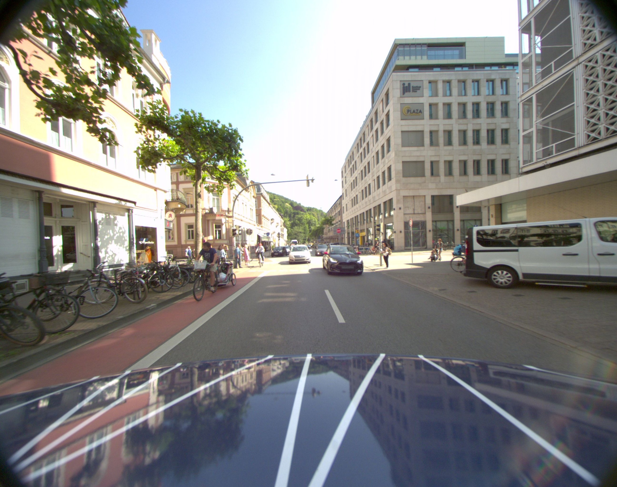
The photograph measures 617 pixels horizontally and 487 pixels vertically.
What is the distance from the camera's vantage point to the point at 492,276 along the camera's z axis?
6.55m

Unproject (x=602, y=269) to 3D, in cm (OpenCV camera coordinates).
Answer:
(709, 57, 525)

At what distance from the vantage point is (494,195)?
500 inches

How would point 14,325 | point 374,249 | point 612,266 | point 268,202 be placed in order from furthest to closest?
point 268,202
point 374,249
point 612,266
point 14,325

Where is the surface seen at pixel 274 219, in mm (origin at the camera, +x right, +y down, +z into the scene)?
(-11392, -8407, 70087)

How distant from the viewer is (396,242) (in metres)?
31.2

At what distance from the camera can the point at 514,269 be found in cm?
621

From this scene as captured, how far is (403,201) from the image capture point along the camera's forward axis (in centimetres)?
3061

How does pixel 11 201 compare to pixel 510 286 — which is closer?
pixel 510 286

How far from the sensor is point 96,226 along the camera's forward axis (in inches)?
424

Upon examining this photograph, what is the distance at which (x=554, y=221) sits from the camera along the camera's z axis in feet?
39.4

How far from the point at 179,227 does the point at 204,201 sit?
192 inches

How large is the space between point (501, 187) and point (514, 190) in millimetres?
755

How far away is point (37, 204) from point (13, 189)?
0.83 metres

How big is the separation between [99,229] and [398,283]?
1466 cm

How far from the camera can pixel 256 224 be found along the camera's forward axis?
47269 millimetres

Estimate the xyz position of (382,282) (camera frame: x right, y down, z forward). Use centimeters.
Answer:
(317, 158, 943)

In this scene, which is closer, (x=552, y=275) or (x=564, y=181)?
(x=552, y=275)

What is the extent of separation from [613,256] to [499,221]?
12533 mm

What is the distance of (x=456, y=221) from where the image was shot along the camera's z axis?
30.9 meters

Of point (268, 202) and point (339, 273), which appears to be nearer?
point (339, 273)

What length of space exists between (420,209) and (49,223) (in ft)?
115

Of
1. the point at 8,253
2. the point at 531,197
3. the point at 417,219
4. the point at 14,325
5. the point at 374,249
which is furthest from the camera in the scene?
the point at 417,219
